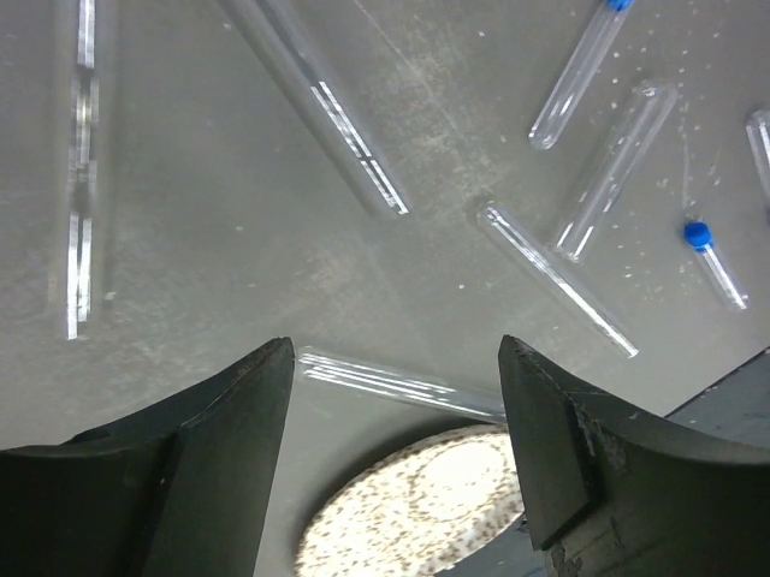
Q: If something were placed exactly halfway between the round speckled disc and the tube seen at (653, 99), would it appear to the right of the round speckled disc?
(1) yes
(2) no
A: 1
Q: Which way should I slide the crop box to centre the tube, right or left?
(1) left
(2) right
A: 2
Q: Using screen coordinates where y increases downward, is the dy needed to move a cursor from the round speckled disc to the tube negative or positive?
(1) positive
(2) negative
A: 2
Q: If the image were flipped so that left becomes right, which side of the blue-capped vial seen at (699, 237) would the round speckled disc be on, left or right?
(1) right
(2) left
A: 1
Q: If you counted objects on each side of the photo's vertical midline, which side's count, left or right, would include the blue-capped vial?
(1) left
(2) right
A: 2
